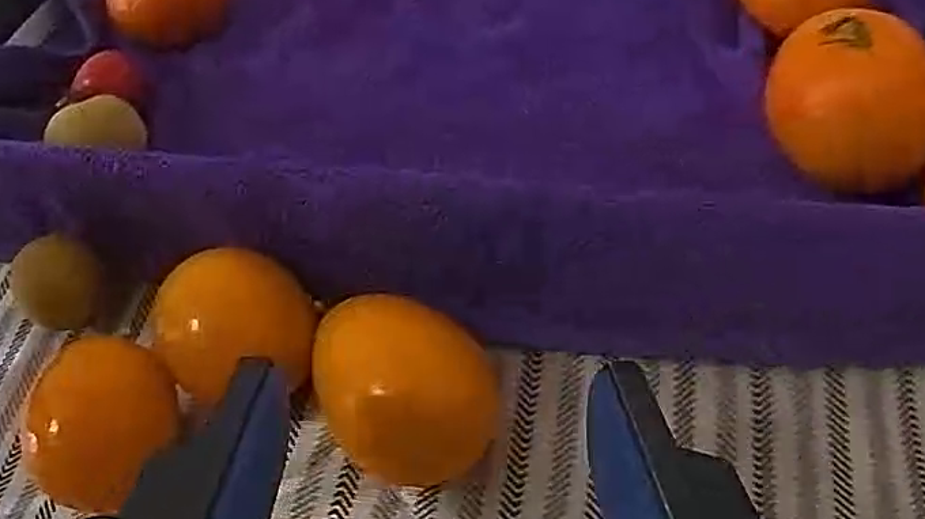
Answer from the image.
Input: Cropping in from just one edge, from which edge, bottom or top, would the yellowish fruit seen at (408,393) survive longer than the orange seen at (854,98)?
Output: top
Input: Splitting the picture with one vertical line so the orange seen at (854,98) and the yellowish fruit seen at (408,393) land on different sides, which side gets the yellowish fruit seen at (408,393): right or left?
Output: left
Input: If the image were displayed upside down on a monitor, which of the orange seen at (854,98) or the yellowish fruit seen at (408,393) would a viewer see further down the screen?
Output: the orange
